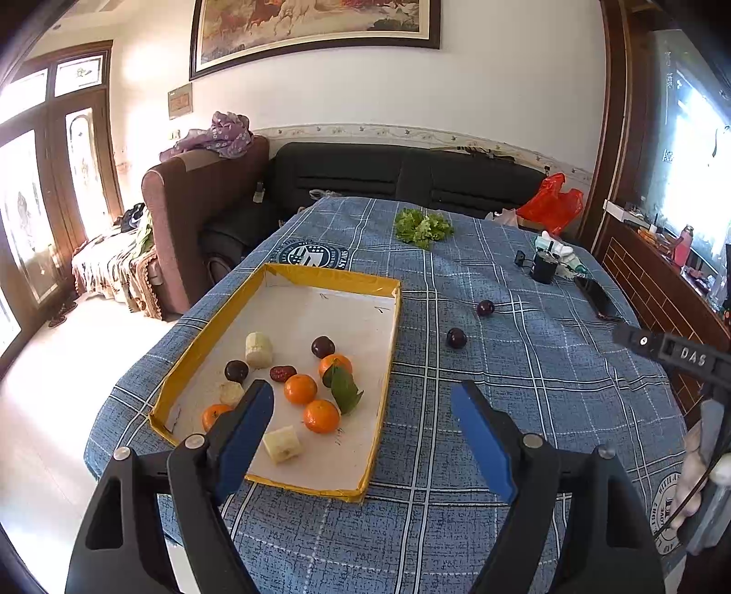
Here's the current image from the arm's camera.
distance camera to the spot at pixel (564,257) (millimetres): 507
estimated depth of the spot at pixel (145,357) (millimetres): 296
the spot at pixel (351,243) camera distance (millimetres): 589
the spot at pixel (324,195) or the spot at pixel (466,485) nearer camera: spot at pixel (466,485)
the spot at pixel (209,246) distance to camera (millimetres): 1288
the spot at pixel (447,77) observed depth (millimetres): 1229
